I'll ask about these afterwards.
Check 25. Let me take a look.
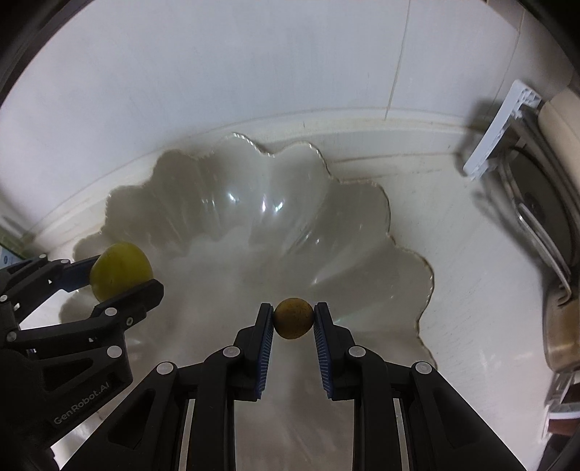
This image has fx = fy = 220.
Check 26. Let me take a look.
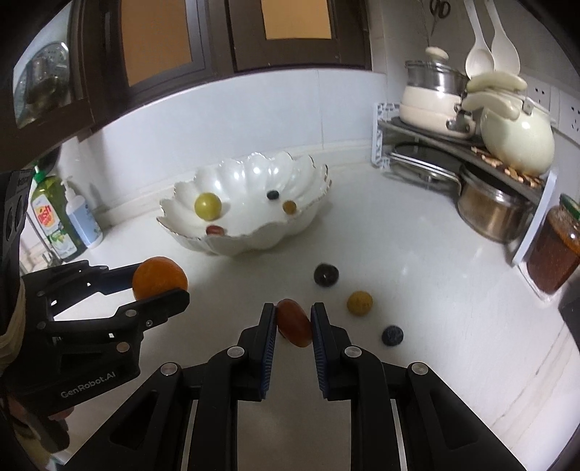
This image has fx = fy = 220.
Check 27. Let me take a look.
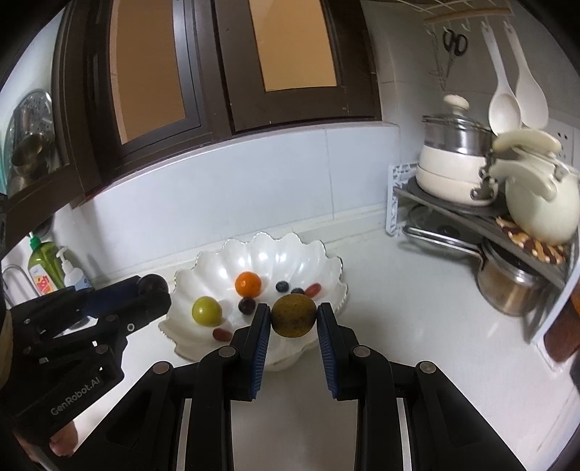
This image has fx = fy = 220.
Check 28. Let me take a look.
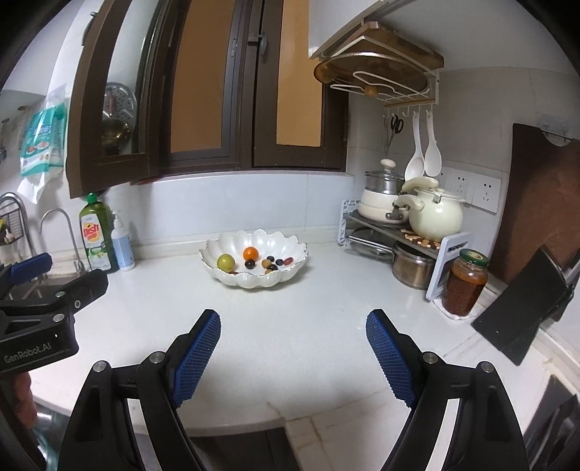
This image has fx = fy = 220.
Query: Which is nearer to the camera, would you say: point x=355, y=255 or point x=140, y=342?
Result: point x=140, y=342
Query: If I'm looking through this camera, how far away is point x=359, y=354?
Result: about 34.2 centimeters
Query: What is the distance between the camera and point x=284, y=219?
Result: about 75.7 centimeters
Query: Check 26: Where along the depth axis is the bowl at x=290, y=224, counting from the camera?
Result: about 26.6 centimeters
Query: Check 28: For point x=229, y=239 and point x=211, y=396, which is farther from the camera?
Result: point x=229, y=239
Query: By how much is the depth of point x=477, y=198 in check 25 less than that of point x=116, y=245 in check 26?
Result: 15.8 centimeters
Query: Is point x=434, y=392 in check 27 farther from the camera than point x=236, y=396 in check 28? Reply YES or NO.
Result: NO
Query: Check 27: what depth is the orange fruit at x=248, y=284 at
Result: about 35.7 centimeters
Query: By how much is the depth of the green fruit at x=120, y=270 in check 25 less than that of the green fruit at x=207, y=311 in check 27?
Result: 20.3 centimeters
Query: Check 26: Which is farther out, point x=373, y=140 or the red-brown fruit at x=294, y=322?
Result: point x=373, y=140
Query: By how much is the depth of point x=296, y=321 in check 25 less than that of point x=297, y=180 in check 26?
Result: 29.5 centimeters
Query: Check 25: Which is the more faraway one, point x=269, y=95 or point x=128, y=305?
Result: point x=269, y=95
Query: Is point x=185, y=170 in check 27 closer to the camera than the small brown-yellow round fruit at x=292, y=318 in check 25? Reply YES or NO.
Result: NO
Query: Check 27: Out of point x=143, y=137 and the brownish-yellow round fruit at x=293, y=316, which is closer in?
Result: the brownish-yellow round fruit at x=293, y=316
